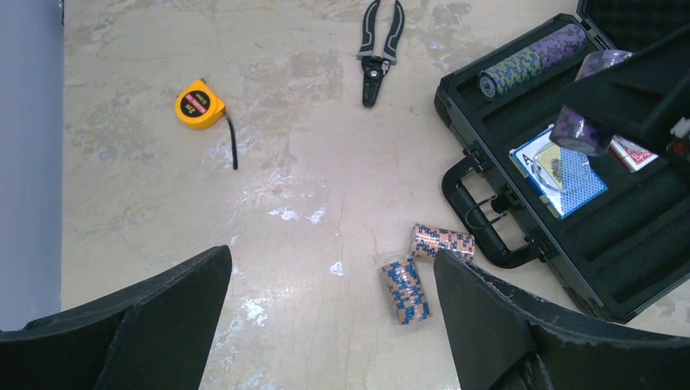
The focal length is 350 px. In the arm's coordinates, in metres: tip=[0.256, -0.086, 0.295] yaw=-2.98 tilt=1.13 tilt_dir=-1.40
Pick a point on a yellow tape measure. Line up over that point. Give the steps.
Yellow tape measure: at (199, 106)
Going straight down, the gripper lands at: (348, 284)
Gap right in the image ≈ -0.197 m
Gap up in the image ≈ 0.228 m
Image right, in the arm's axes = (cos(yaw), sin(yaw)) = (cos(-2.98), sin(-2.98)) = (-0.987, -0.161)
Image up, in the arm's axes = (-sin(yaw), cos(yaw)) = (0.161, -0.987)
Move = gap right * image right + gap up * image up = -0.197 * (-0.987, -0.161) + 0.228 * (0.161, -0.987) = (0.231, -0.193) m
New position = tip + move = (0.256, -0.086) + (0.231, -0.193) = (0.487, -0.279) m
Length of the move = sqrt(0.231^2 + (-0.193)^2) = 0.301 m
Lined up before moving (within 0.02 m)? 0.301 >= 0.02, so no
